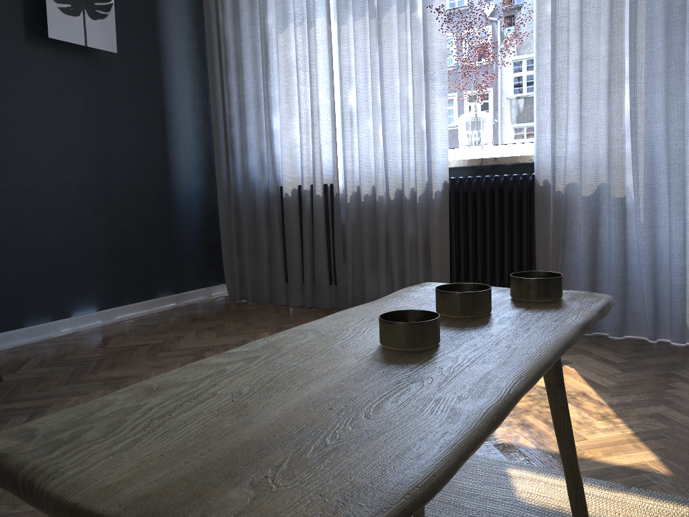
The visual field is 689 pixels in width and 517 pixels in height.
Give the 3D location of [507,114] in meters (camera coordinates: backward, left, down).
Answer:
(-3.22, -0.88, -0.83)

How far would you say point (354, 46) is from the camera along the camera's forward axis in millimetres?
3190

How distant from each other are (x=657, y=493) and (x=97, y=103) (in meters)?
3.24

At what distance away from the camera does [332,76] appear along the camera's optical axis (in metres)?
3.30

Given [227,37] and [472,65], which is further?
[227,37]

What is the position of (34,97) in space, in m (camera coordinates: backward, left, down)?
(-3.05, 1.58, -0.87)

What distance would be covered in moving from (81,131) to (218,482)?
3358mm

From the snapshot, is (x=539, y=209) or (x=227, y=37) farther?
(x=227, y=37)

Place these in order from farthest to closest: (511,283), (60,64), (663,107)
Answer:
(60,64), (663,107), (511,283)

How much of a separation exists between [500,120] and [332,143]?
938 mm

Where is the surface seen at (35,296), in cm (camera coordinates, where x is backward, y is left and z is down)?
(-309, 160, 15)

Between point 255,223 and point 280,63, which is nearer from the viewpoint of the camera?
point 280,63

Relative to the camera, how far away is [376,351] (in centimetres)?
61

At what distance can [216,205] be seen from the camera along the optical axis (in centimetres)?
416

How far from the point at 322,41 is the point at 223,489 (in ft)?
11.0

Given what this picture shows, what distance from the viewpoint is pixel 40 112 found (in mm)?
3079

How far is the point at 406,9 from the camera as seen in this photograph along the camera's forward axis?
303 cm

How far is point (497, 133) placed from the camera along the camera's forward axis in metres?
3.27

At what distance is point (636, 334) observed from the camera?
8.70 ft

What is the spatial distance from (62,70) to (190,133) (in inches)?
36.2

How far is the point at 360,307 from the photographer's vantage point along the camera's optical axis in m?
0.83

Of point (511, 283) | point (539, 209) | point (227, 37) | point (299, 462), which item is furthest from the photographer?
point (227, 37)

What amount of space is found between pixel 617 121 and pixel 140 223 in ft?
8.74
